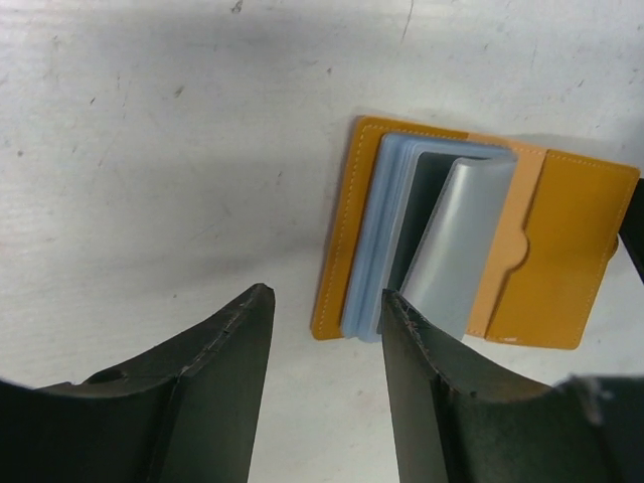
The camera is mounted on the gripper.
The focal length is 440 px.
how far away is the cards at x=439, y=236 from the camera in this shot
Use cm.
around 18.6cm
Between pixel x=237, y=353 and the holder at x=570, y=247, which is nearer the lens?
pixel x=237, y=353
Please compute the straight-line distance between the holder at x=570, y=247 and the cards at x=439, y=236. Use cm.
around 8.4cm
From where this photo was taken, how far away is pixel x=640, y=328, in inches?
around 12.7in
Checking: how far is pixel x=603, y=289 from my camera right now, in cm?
around 28.3cm
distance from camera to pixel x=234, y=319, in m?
around 0.109m
